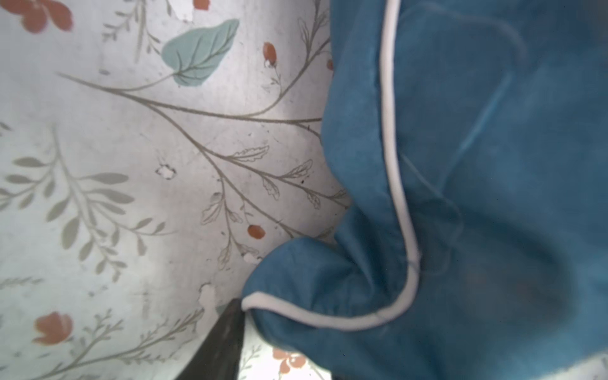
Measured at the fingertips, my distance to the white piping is 0.019 metres.
